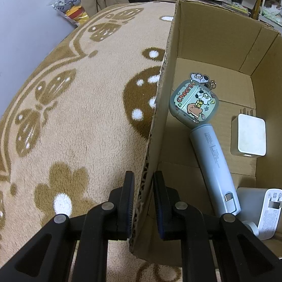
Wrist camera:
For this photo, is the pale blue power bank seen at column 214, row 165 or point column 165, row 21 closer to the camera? pale blue power bank seen at column 214, row 165
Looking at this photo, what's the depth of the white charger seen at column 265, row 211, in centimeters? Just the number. 9.8
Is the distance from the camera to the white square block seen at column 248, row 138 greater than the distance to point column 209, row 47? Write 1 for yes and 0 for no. 0
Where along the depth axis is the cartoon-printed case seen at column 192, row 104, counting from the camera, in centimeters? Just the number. 17.1
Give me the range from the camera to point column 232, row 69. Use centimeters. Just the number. 20.7
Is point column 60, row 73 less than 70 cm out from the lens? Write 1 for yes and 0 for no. 1
